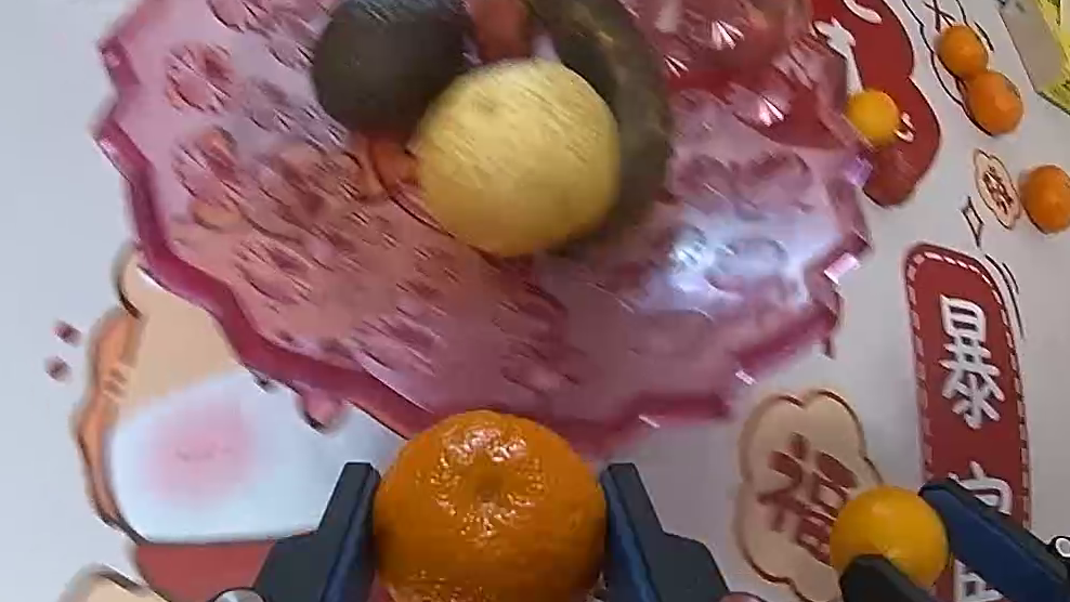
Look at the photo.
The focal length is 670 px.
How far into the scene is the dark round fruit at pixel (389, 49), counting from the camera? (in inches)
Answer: That's 9 inches.
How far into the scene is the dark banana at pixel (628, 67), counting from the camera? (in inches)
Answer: That's 10 inches.
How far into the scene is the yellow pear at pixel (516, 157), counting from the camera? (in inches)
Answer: That's 8 inches.
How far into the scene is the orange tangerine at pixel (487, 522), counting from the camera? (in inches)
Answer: That's 4 inches.
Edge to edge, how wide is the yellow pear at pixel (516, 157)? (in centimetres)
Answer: 6 centimetres or so.
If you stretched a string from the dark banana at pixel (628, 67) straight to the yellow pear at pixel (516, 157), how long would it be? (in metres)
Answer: About 0.09 metres apart.
